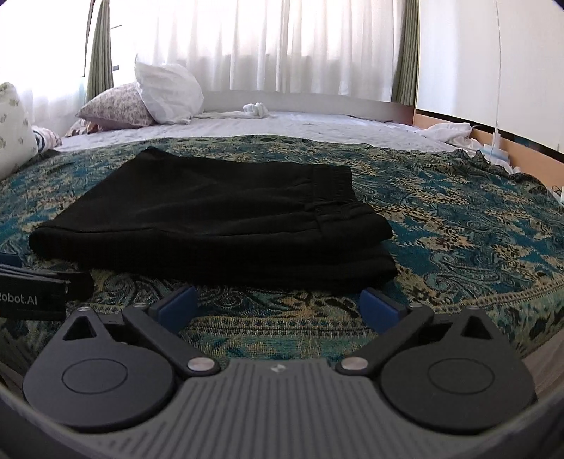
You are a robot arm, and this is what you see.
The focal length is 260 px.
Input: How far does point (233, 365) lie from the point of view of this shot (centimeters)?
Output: ~6 cm
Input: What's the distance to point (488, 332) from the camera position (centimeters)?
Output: ~6 cm
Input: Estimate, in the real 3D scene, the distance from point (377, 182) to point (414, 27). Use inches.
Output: ~68 in
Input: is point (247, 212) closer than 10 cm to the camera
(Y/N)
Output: N
